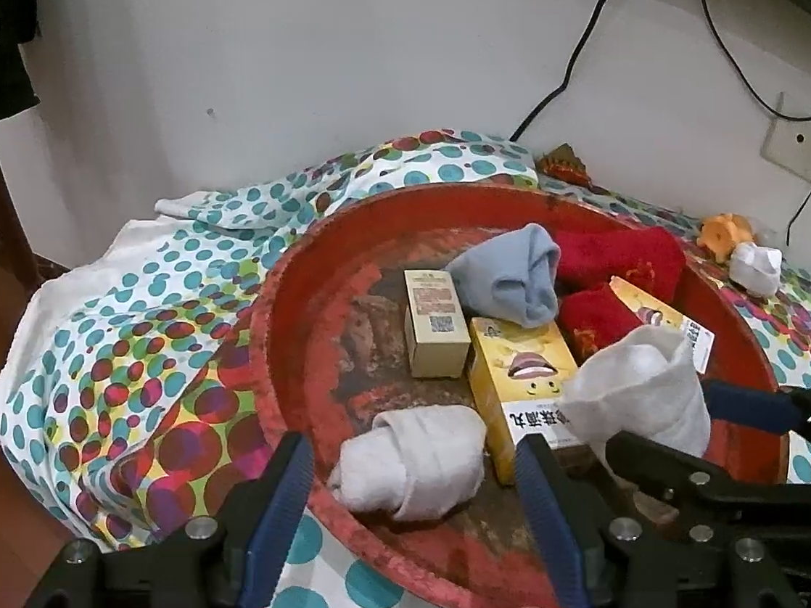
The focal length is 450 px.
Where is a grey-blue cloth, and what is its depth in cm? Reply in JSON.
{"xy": [502, 276], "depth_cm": 21.4}
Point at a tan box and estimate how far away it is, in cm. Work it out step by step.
Location: (438, 342)
Edge pixels: (404, 324), (465, 323)
Size in pixels = √((465 − 404)² + (324 − 323)²) = 61 px
Actual size ≈ 3.3 cm
Distance = focal length × actual size ÷ size in pixels = 450 × 3.3 ÷ 61 = 24.3 cm
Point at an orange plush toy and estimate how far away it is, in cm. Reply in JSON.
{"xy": [724, 231], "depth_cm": 37.5}
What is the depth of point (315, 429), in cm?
21.4
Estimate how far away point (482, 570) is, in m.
0.169
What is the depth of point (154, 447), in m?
0.192
